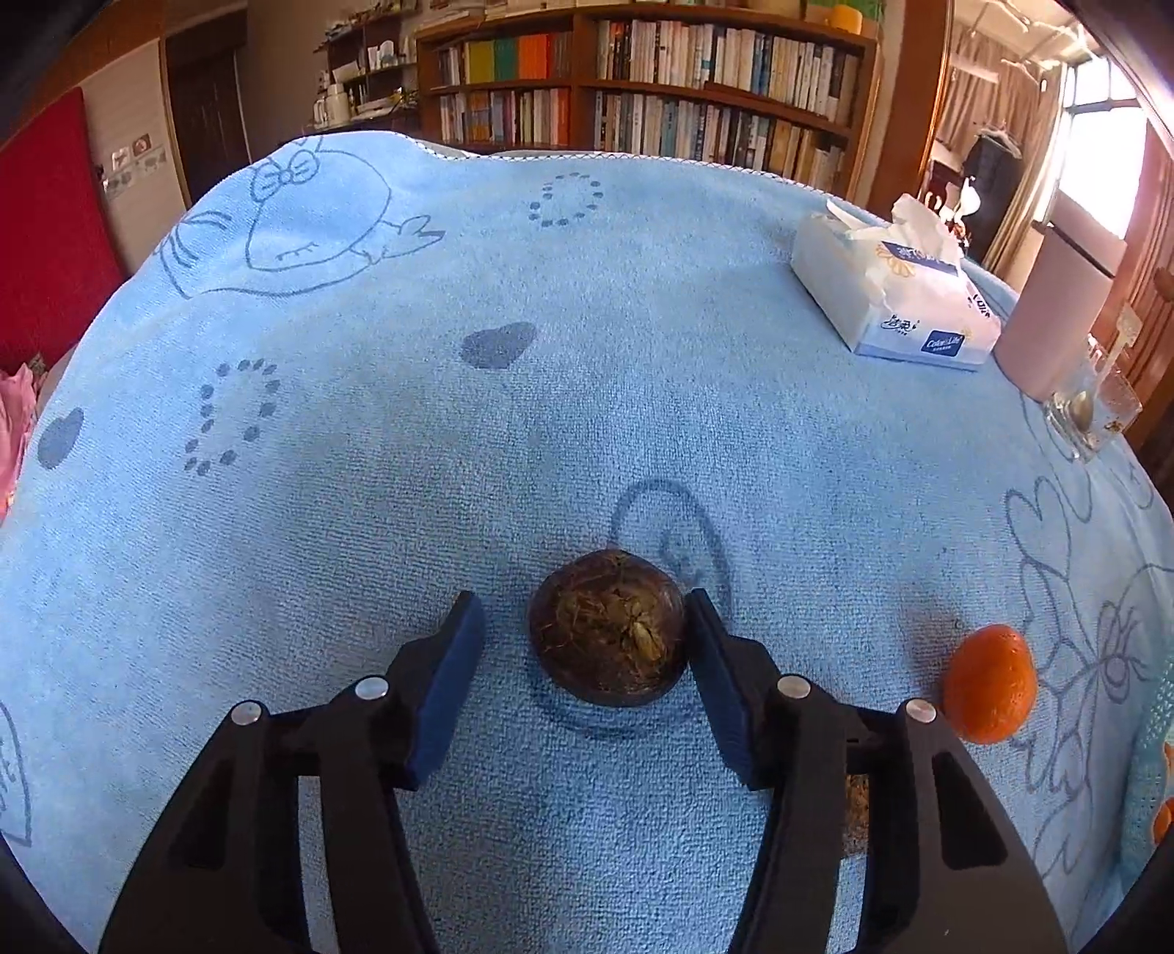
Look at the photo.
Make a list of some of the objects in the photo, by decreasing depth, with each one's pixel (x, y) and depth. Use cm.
- white tissue box: [885, 298]; 17.4 cm
- dark brown round fruit: [607, 626]; 10.0 cm

